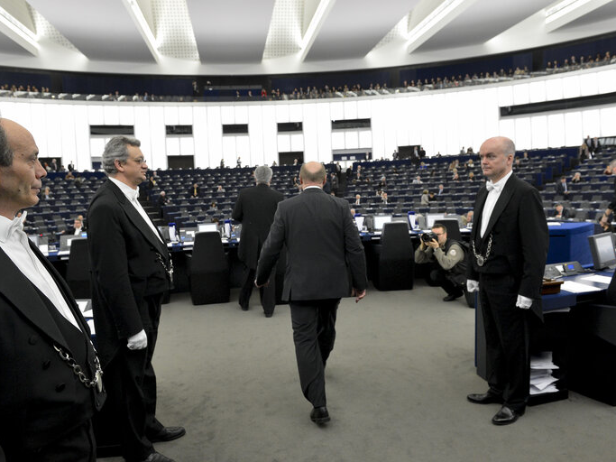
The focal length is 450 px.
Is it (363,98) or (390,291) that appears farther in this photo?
(363,98)

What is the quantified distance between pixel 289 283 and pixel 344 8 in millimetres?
17264

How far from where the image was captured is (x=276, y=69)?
26.7 meters

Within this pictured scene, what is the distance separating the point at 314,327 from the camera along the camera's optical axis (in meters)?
2.86

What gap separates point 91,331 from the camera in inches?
94.3

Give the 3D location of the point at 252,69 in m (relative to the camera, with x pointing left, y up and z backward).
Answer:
(3.38, 9.77, -26.94)

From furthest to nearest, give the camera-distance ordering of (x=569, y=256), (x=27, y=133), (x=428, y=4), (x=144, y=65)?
(x=144, y=65), (x=428, y=4), (x=569, y=256), (x=27, y=133)

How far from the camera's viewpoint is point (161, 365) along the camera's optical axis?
3881mm

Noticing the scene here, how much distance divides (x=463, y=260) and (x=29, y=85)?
998 inches

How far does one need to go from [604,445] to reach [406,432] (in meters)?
1.04

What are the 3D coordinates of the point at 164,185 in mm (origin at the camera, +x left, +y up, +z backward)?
(5958, 1891, -18474)

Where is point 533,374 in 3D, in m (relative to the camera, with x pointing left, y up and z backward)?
(-1.53, -0.97, -3.05)

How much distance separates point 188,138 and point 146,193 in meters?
10.1

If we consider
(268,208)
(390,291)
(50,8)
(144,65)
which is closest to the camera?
(268,208)

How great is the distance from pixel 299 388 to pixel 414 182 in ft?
48.0

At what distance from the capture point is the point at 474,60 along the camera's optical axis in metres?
26.0

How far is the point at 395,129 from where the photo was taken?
1090 inches

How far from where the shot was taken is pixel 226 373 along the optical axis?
3.67 metres

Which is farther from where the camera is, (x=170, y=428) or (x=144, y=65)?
(x=144, y=65)

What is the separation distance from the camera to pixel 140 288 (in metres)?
2.25

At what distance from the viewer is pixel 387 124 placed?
27.7 meters

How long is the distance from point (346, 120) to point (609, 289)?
85.3 ft

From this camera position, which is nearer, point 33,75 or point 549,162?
point 549,162
